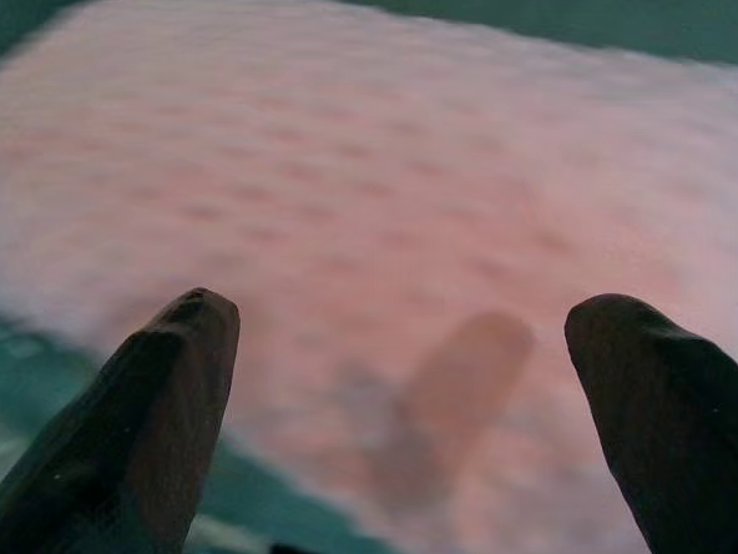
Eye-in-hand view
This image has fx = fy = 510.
> Tell me the distance from the viewpoint to the surface at (183, 439). Answer in millimeters.
74 mm
> Check which of the surface at (36, 484) and the surface at (621, 346) is farther from the camera.
the surface at (621, 346)
> Between the surface at (657, 530) and the surface at (36, 484), how far is it? Answer in millimeters.
84 mm
> Is the surface at (170, 384) less than 160 mm away from where the picture was taken? True or false?
true
> How far back from the lens is the surface at (623, 414)? Answer in millimeters.
85 mm
